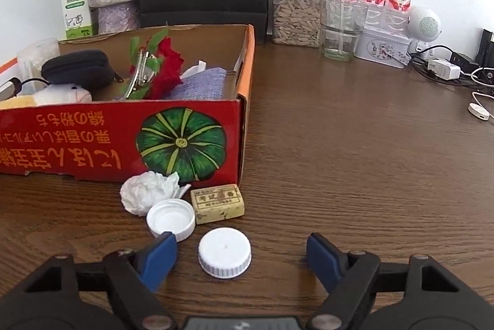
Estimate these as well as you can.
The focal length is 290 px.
Please provide the camera-relative position of the dark pouch as an (x, y, z) triple in m, using the convention x right, y down, z forward.
(-0.164, -0.098, 0.241)

How many m is the red artificial flower from the camera along each axis? The axes are x right, y down, z forward; give signed x, y, z.
(-0.061, -0.079, 0.212)

